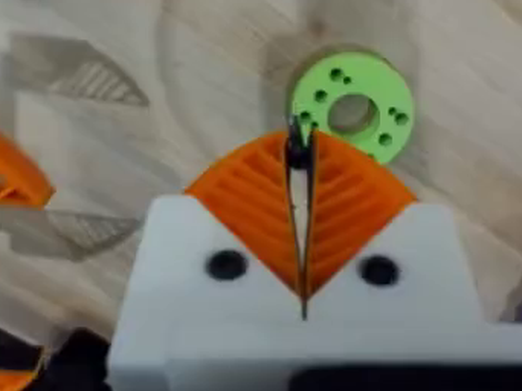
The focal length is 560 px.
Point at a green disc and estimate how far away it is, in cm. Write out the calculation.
Position in the image: (351, 107)
Opposite edges: (298, 80), (412, 122)
Size in pixels = √((412 − 298)² + (122 − 80)²) = 121 px
True size ≈ 8.8 cm
Depth = focal length × true size / size in pixels = 560 × 8.8 / 121 = 40.7 cm
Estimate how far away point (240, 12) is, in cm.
39.3
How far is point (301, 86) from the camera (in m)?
0.392
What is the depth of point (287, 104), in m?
0.411
